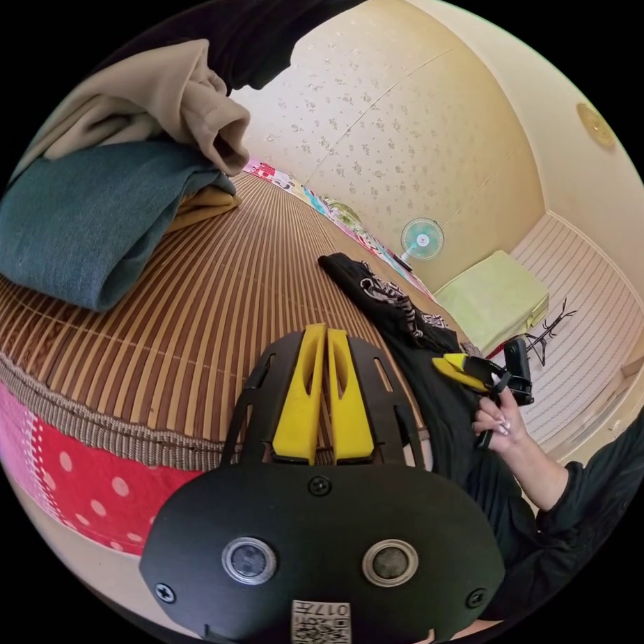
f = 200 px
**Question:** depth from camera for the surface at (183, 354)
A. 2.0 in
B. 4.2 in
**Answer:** B.

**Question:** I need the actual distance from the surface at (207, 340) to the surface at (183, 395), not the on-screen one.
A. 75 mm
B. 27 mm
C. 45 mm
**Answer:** C.

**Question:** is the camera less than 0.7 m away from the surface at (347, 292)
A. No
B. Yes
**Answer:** B.

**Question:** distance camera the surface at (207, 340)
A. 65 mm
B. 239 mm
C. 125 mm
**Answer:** C.

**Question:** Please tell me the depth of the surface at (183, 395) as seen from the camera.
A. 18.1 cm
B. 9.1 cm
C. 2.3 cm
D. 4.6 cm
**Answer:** B.

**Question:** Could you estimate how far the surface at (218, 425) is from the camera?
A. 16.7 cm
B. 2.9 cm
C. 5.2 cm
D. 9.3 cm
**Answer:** D.

